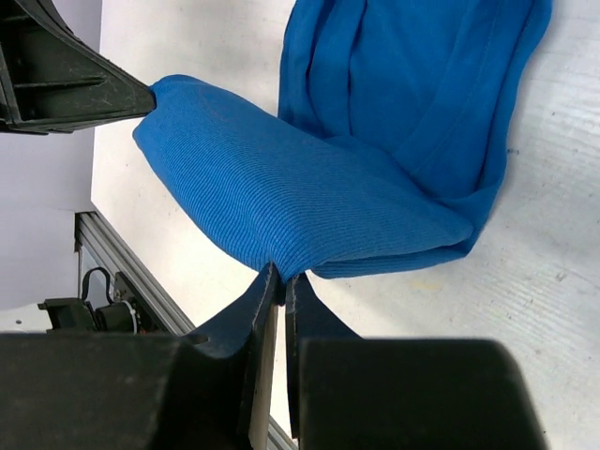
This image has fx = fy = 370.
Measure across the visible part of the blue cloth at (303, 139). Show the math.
True span ≈ 22.2 cm
Edges: (135, 139), (505, 139)
Span in the image = 505 - 135 = 370 px
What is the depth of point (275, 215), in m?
0.142
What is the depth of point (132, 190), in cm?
59.9
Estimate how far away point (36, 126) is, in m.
0.227
